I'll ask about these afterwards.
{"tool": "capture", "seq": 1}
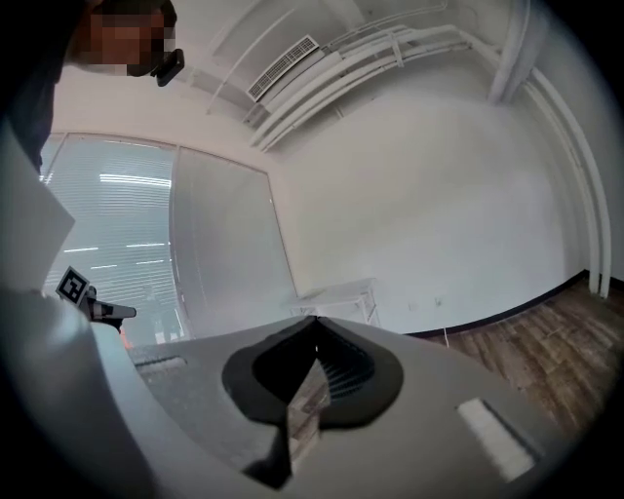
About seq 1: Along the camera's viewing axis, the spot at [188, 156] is 36.7 in out.
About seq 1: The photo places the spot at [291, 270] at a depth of 62.1 in.
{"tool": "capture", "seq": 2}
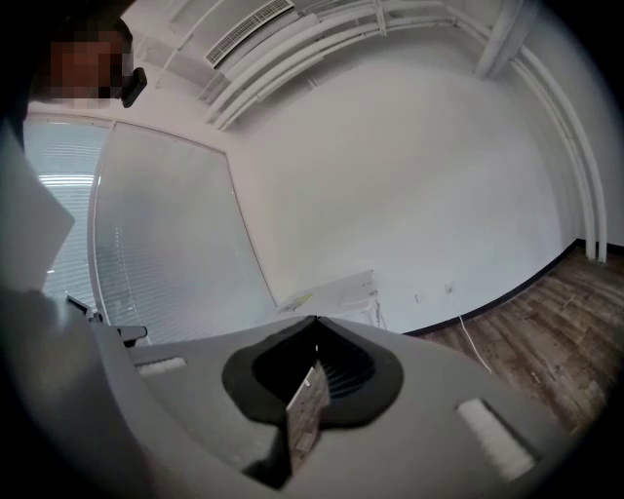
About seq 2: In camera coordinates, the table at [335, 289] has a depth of 37.9 in.
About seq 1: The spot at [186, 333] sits 28.1 in from the camera.
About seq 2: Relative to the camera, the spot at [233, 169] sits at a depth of 47.6 in.
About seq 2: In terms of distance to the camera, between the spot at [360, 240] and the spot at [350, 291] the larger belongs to the spot at [360, 240].
